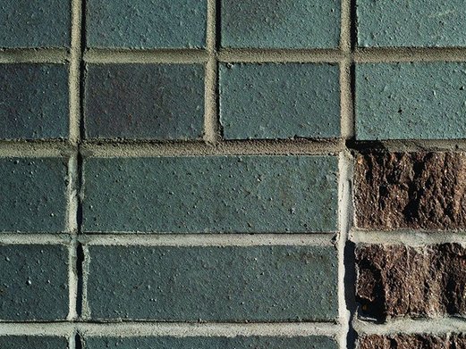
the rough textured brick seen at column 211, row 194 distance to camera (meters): 0.70
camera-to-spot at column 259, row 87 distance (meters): 0.70
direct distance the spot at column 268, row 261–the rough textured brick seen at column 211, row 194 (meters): 0.07
